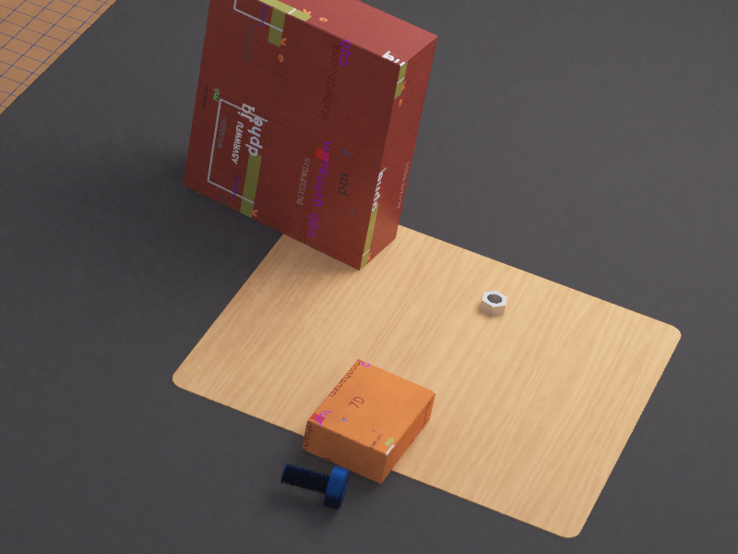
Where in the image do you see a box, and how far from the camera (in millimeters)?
[310, 119], 2065 millimeters

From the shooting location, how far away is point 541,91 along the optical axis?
2374mm

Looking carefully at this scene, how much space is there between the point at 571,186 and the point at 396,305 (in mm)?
254

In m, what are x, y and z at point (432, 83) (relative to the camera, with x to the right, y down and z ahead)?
(0.057, -0.174, 2.356)

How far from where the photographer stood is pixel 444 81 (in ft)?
7.747

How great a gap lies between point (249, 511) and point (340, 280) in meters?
0.291

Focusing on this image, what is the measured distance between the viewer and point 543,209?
7.306ft

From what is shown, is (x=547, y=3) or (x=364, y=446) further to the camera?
(x=547, y=3)

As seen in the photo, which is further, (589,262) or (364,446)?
(589,262)

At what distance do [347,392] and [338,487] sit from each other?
10.1cm

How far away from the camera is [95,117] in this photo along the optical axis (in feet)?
7.307

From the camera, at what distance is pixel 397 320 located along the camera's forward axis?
81.48 inches

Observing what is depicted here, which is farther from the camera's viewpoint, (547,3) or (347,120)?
(547,3)

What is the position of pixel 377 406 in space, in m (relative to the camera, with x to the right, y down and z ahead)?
(0.006, 0.096, 1.936)

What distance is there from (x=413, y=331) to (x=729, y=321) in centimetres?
27.1

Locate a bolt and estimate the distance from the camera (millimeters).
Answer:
(319,482), 1875 millimeters

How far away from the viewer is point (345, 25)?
2028mm

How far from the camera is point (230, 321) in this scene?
2.034 m

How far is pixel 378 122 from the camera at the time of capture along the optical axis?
79.96 inches
